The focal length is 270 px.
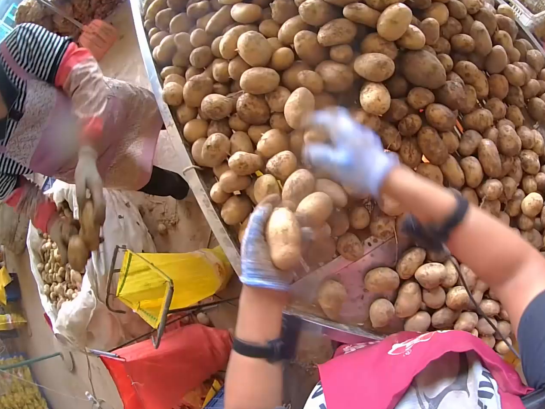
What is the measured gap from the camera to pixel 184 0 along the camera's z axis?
542 millimetres

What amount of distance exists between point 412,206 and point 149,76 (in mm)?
684

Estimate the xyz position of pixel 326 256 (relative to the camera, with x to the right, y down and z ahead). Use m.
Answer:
(0.103, 0.101, 0.495)

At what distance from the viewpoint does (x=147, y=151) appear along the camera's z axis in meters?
1.031

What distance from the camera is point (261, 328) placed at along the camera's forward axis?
0.323 metres

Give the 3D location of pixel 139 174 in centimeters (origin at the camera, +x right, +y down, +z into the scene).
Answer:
(-56.5, -12.3, 100.7)

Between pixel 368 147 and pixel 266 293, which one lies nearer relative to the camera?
pixel 368 147

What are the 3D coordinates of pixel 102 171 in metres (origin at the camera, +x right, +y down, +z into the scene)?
(-0.616, -0.114, 0.800)

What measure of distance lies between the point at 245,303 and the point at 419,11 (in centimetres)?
65.5

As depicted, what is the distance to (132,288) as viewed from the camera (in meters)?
0.803

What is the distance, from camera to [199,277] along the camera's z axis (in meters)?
0.991

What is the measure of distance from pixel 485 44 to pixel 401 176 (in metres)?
0.462

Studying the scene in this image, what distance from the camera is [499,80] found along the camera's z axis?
1.261ft

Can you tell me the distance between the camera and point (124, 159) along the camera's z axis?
2.965ft

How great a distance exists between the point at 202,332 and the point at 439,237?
1377mm

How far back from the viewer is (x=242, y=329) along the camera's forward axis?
1.069 ft

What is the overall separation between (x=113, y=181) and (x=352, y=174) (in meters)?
0.919

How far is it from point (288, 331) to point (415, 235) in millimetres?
229

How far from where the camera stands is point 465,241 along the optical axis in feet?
0.788
